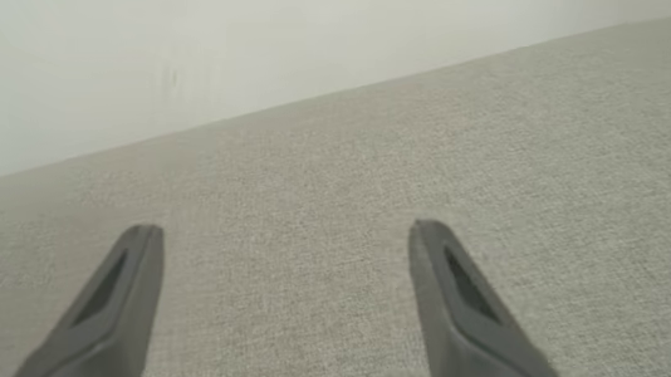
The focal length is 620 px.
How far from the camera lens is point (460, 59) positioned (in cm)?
67.1

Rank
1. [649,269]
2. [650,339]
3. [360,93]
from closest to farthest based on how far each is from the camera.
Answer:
1. [650,339]
2. [649,269]
3. [360,93]

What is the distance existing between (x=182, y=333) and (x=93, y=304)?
0.186 meters

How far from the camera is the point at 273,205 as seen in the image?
34.3 cm

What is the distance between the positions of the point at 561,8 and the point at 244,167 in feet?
1.400

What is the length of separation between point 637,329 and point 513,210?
0.284ft

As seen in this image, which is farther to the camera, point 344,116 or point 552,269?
point 344,116

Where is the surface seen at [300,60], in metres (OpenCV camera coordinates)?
(-0.037, -0.134, 0.659)

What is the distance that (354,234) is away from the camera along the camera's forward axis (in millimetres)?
305

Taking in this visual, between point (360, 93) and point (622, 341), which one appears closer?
point (622, 341)

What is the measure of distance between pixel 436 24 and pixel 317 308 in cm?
46.1

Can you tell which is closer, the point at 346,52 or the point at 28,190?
the point at 28,190

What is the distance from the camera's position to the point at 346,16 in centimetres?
64.2

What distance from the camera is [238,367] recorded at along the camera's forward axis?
245mm

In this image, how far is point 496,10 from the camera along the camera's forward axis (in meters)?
0.652

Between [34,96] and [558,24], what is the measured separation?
22.02 inches

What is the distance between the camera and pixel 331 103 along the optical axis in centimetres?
48.3

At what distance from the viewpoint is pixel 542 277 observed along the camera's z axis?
25.7 cm

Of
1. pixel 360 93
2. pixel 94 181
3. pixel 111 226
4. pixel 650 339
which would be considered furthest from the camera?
pixel 360 93

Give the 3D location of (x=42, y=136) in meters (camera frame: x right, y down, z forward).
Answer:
(-0.326, -0.058, 0.672)

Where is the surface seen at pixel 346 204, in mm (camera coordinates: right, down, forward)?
(5, 9, 329)

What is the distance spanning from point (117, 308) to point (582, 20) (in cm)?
67.0

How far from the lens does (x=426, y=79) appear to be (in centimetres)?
49.0
